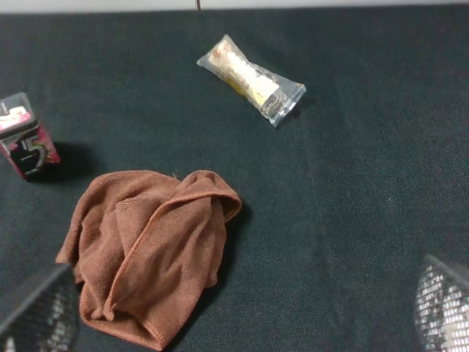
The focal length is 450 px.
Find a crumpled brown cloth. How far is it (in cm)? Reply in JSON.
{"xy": [149, 248], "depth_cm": 35.7}
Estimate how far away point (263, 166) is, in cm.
47.5
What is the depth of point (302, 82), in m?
0.539
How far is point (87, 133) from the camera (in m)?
0.495
